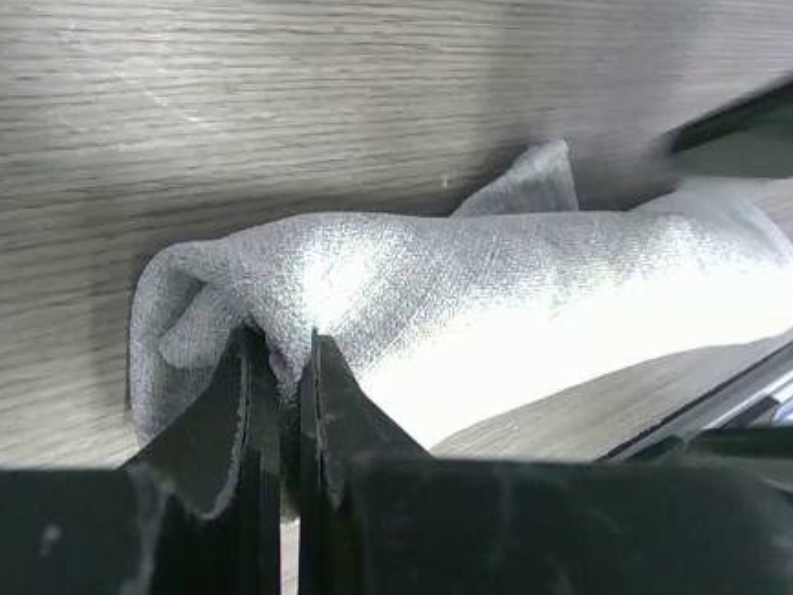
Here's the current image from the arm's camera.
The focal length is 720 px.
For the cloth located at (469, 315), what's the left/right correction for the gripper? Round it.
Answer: right 0.04 m
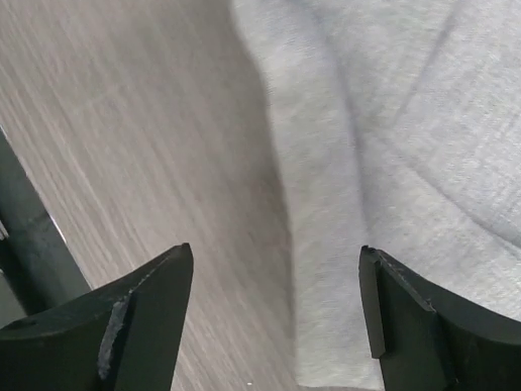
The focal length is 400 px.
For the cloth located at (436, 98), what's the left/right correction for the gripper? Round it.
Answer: right 0.09 m
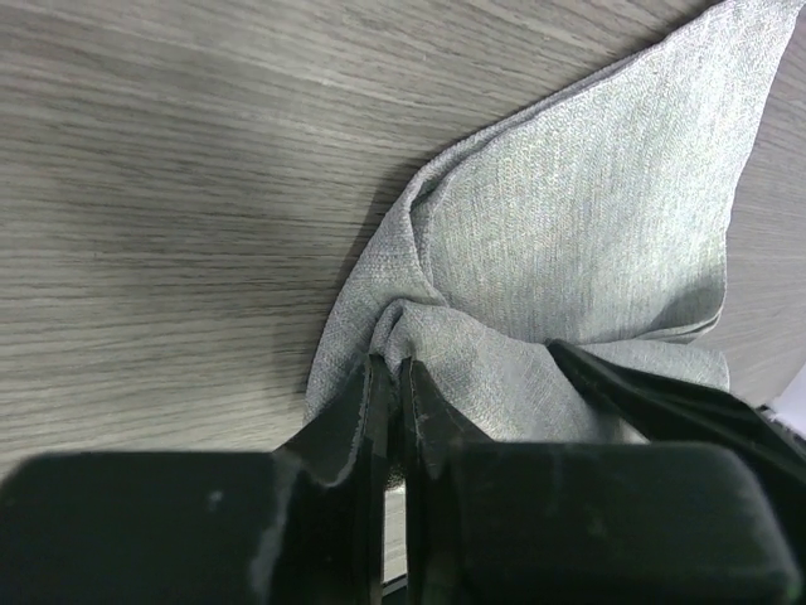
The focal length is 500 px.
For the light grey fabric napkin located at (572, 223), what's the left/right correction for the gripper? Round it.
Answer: right 0.07 m
